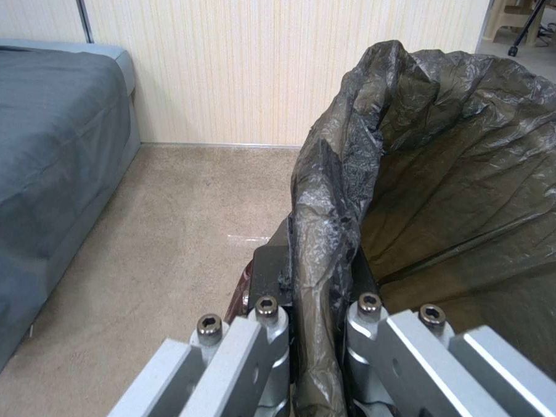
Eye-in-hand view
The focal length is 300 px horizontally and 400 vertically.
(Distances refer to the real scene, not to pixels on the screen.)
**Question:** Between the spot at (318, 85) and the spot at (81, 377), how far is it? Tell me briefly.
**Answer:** Approximately 94.0 centimetres.

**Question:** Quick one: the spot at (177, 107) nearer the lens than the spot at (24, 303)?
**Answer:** no

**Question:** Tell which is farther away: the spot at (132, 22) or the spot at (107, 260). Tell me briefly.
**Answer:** The spot at (132, 22) lies farther out.

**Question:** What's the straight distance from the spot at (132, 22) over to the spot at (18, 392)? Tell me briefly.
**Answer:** Close to 84.1 centimetres.

